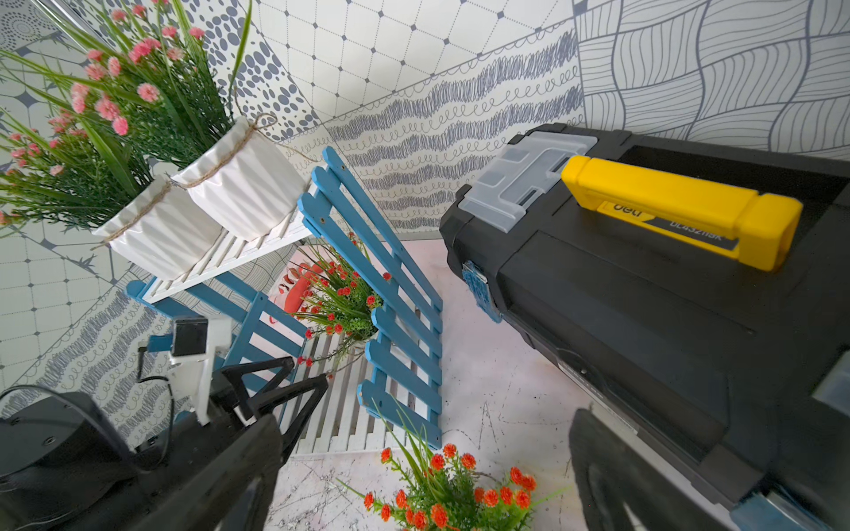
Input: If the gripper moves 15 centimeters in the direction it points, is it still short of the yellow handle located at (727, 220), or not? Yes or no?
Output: No
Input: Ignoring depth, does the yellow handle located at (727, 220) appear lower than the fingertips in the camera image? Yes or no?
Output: No
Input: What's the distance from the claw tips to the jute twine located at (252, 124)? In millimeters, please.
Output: 299
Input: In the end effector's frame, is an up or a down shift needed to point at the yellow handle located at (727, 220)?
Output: up
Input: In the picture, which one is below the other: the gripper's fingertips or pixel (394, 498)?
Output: Pixel (394, 498)
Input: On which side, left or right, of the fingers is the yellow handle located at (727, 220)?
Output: right
